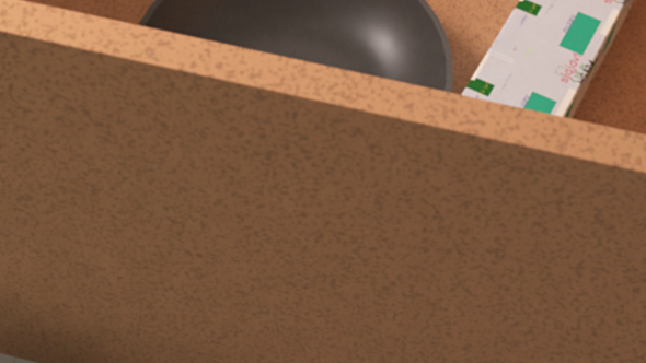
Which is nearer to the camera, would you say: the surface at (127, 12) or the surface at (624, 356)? The surface at (624, 356).
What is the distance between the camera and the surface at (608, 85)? 49.9 cm.
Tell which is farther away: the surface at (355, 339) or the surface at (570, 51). The surface at (570, 51).
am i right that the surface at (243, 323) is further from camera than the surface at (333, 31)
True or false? False.
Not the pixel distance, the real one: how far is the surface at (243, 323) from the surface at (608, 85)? 24.8 cm.
